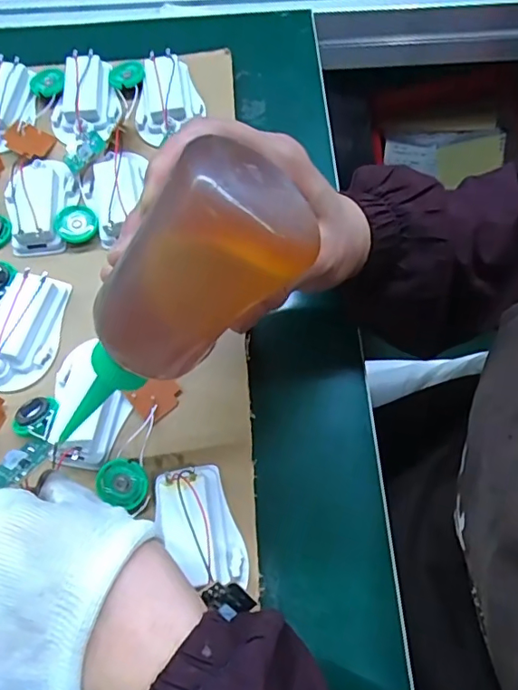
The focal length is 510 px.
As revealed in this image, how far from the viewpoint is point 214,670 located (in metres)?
0.188

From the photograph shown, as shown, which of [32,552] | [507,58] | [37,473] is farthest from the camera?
[507,58]

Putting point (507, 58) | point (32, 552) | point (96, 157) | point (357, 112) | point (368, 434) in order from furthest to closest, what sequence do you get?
point (357, 112) > point (507, 58) > point (96, 157) > point (368, 434) > point (32, 552)

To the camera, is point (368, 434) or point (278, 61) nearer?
point (368, 434)

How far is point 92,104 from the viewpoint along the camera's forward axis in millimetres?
382

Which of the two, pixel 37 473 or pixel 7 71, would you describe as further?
pixel 7 71

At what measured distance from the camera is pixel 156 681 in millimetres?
187

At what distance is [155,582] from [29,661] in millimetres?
52

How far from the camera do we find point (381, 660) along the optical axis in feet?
0.874

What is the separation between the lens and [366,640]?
0.270m

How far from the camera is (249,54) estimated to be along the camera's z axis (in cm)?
42.8

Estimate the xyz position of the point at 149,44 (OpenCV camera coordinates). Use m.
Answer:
(-0.097, -0.268, 0.458)

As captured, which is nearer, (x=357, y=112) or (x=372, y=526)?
(x=372, y=526)

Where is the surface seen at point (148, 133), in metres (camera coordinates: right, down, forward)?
(-0.084, -0.159, 0.388)

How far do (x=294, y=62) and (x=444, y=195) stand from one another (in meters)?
0.228

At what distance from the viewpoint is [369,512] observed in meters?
0.293

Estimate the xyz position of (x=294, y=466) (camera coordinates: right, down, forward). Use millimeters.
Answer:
(21, 71, 299)

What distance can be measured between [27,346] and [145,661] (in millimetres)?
203

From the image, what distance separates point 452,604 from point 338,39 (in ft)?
1.592

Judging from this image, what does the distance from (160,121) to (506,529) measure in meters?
0.344

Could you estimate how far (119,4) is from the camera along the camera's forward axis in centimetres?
45.5

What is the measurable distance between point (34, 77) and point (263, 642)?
42.1cm

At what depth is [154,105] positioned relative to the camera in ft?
1.263
